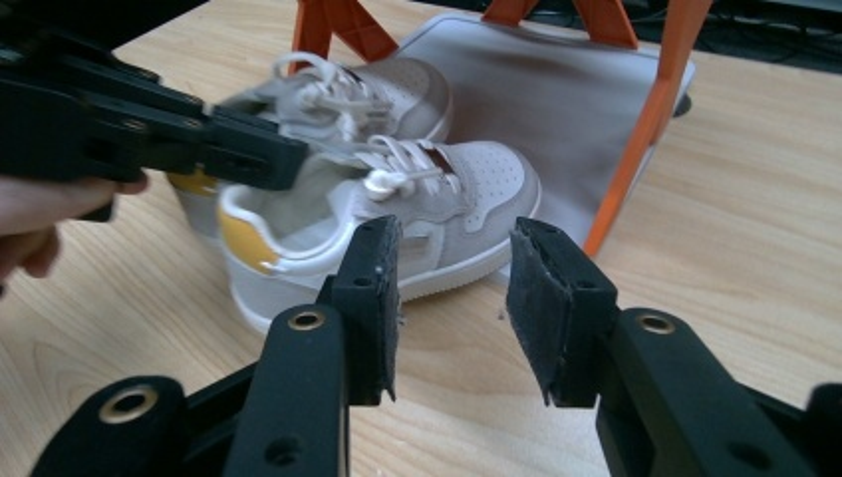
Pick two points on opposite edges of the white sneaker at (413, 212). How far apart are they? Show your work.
Physical size ≈ 15.2 cm
Edge pixels: (226, 254), (538, 185)
Apparent size = √((538 − 226)² + (254 − 185)²) = 320 px
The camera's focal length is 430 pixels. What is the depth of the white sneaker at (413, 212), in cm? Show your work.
Distance = focal length × physical size ÷ apparent size = 430 × 15.2 ÷ 320 = 20.4 cm
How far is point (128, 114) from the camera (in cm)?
14.5
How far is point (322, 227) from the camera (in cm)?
17.6
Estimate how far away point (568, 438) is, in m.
0.182
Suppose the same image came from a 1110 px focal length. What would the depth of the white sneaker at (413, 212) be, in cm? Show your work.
Distance = focal length × physical size ÷ apparent size = 1110 × 15.2 ÷ 320 = 52.7 cm
